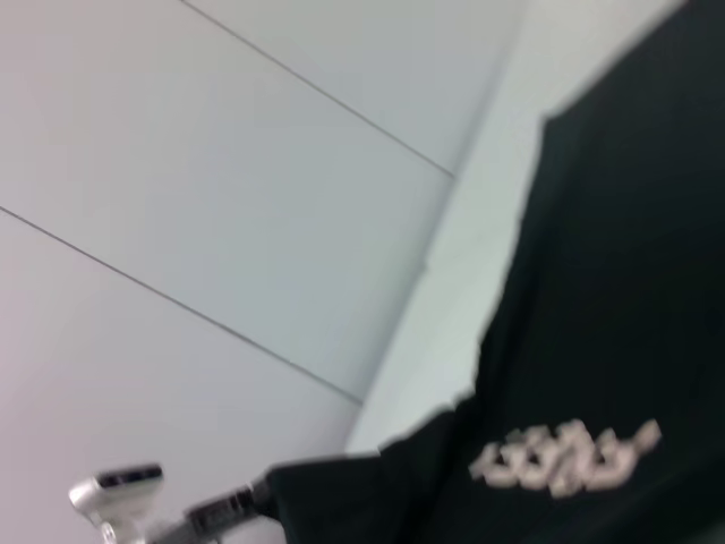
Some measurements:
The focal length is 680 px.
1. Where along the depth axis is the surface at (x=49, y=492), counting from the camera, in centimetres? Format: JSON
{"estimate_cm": 84.5}
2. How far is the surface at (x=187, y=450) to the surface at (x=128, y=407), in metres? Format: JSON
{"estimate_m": 0.095}
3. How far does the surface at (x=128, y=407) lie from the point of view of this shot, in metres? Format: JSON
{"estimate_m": 0.892}
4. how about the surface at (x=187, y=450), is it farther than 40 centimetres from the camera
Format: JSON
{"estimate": true}
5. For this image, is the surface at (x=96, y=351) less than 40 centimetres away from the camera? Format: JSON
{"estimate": false}
